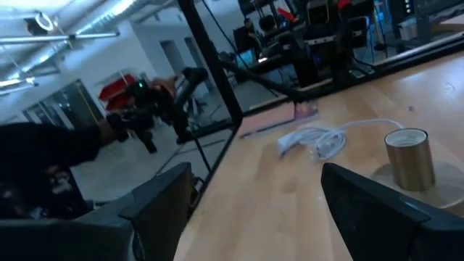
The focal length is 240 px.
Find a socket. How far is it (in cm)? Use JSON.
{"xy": [409, 159], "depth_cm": 25.8}
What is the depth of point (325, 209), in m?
0.323
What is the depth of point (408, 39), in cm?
223.6
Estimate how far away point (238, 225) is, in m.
0.366
